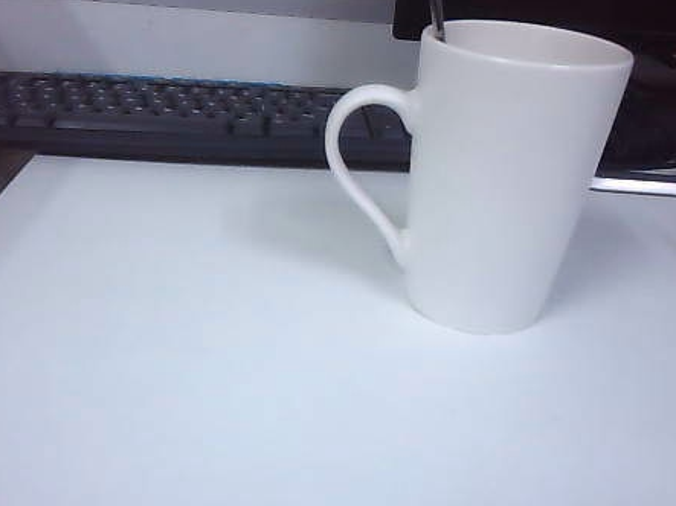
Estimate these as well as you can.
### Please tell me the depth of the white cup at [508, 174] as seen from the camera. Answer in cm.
28 centimeters

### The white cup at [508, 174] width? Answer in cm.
11 centimeters

